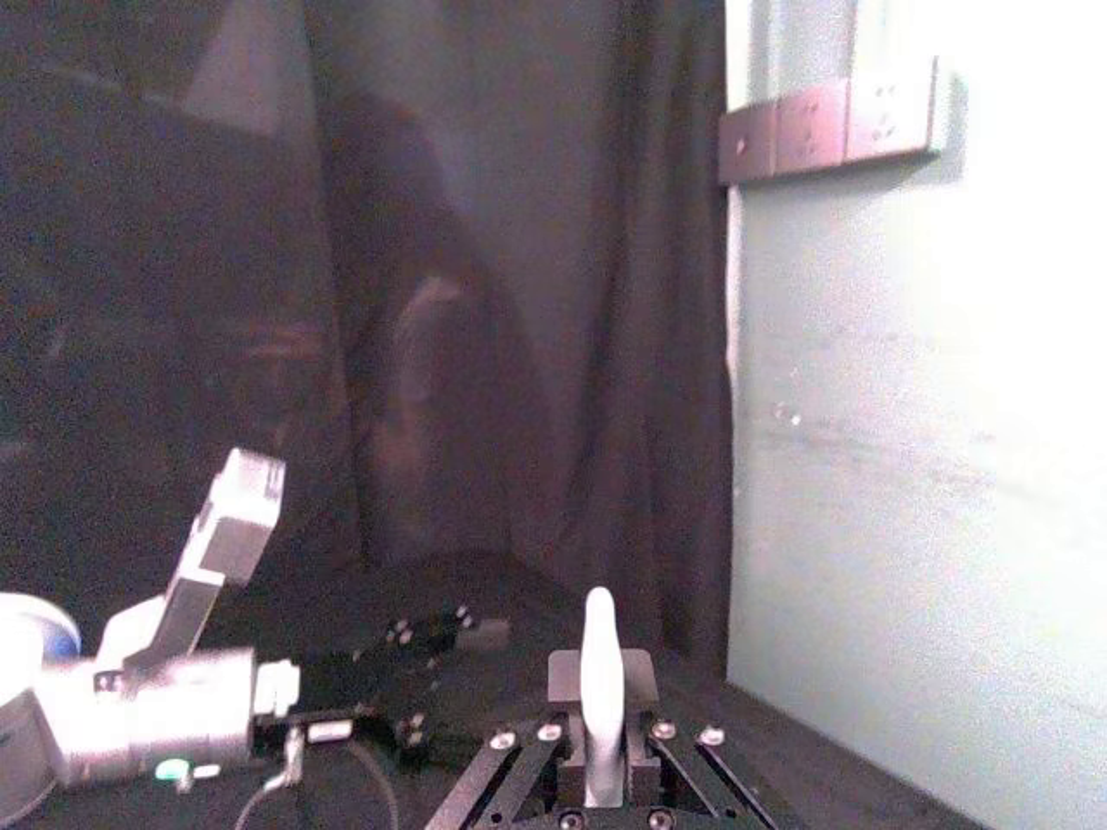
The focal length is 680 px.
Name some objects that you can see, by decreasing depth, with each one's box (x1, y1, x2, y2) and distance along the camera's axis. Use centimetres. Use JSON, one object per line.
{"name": "black curtain", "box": [308, 0, 732, 671], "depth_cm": 83.7}
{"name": "wall switch panel", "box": [720, 100, 777, 185], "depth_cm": 83.1}
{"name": "wall switch panel", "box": [775, 80, 849, 175], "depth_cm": 75.9}
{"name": "wall switch panel", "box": [846, 61, 950, 161], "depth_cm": 67.8}

